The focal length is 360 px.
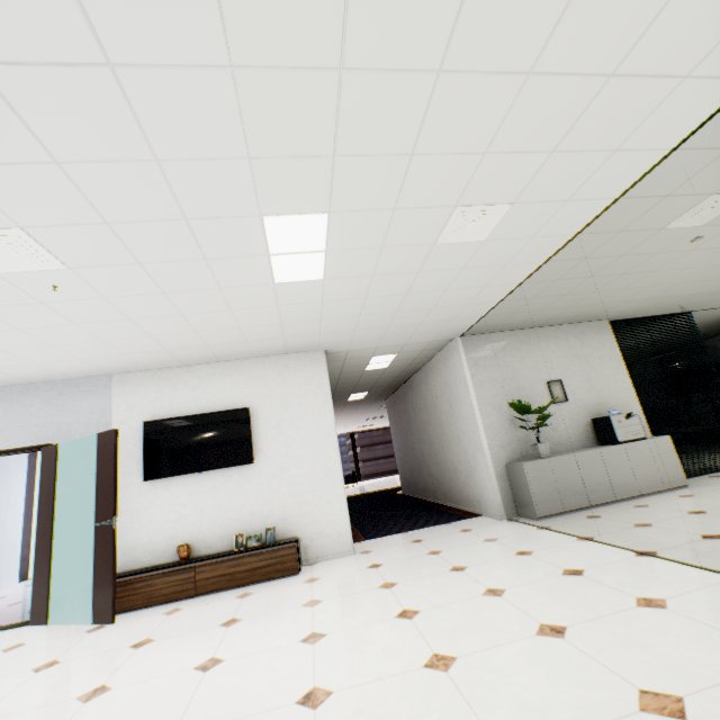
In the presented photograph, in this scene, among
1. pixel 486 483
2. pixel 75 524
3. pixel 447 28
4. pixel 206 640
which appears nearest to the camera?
pixel 447 28

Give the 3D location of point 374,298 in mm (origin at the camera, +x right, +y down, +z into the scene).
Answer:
(165, -721, 4234)

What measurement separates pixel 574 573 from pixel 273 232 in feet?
12.4

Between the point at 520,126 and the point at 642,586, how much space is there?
3.32m

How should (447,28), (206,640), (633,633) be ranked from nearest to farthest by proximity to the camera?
1. (447,28)
2. (633,633)
3. (206,640)

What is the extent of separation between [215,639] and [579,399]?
6230mm

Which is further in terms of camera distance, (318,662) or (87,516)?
(87,516)

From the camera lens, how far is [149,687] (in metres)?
2.42

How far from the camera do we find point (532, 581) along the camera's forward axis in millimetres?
3082

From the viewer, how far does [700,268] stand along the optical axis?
199 inches

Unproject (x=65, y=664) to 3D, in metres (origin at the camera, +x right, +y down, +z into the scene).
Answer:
(-2.47, 2.55, 3.02)

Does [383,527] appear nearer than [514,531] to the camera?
No

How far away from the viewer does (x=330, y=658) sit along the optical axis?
7.87 ft

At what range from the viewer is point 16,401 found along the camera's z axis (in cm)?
497

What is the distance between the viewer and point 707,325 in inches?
353

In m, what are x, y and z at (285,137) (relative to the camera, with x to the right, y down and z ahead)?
(-0.42, -1.24, 2.01)

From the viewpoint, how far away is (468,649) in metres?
2.23

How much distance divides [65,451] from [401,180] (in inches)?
216

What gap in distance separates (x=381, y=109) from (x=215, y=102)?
851mm

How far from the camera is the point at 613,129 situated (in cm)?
235

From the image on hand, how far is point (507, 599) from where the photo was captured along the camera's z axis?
282cm

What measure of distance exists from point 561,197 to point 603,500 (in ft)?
14.9

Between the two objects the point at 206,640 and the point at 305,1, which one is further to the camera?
the point at 206,640
